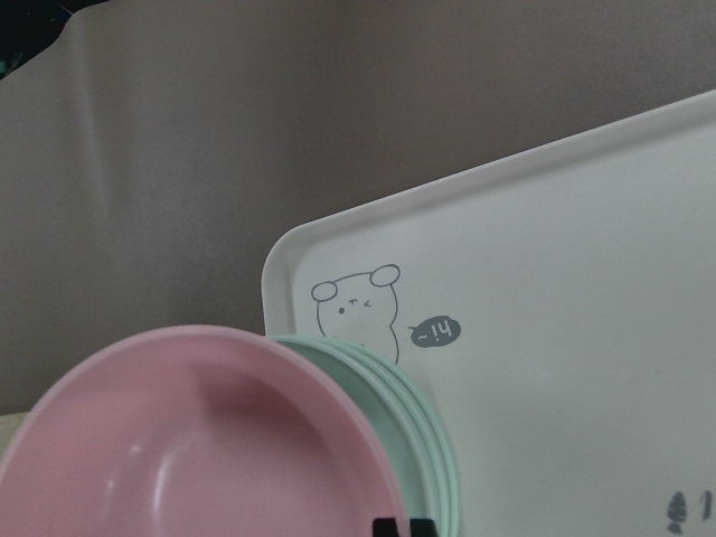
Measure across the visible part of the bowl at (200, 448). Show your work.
Real span ≈ 12.4 cm
Edges: (17, 431), (373, 431)
Span in pixels = 373 - 17 = 356 px
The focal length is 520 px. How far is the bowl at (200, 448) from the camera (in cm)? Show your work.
Distance = focal length × real span / span in pixels = 520 × 12.4 / 356 = 18.1 cm
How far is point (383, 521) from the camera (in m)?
0.157
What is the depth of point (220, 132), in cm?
38.4
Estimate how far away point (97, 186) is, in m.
0.438
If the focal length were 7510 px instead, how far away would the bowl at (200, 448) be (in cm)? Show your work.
Distance = focal length × real span / span in pixels = 7510 × 12.4 / 356 = 261.6 cm
